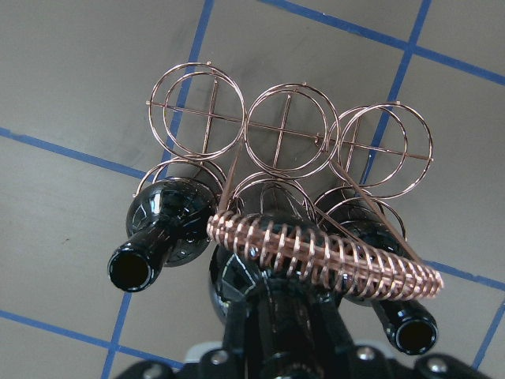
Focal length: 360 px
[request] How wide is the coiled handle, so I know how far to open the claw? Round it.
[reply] Edge to edge, the coiled handle spans 0.02 m.
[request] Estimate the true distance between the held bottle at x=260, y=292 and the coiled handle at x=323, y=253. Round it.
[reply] The straight-line distance between the held bottle and the coiled handle is 0.03 m.
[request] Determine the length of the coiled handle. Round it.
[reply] Taking its longest dimension, the coiled handle measures about 0.09 m.
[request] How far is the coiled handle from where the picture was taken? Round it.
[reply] The depth of the coiled handle is 0.14 m.
